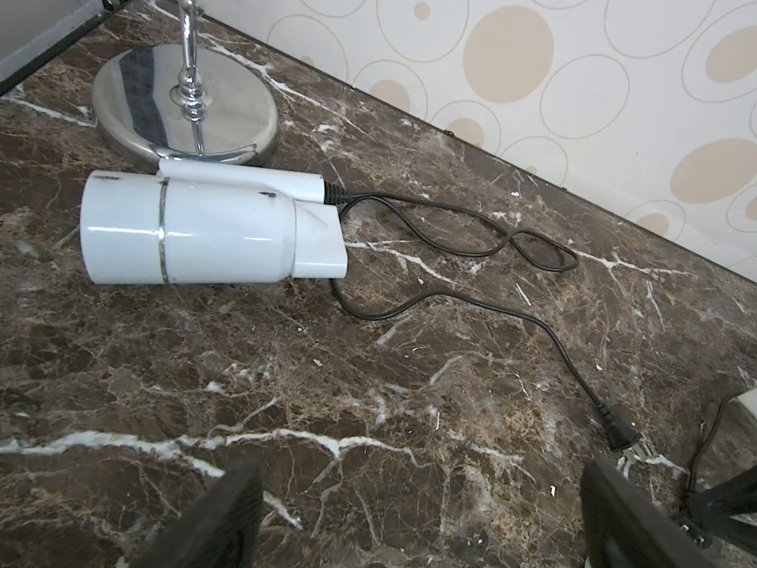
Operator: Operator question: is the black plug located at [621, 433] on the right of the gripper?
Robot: Yep.
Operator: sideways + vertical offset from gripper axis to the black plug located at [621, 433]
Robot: 182 mm to the right, then 190 mm down.
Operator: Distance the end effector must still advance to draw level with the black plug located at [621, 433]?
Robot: 177 mm.
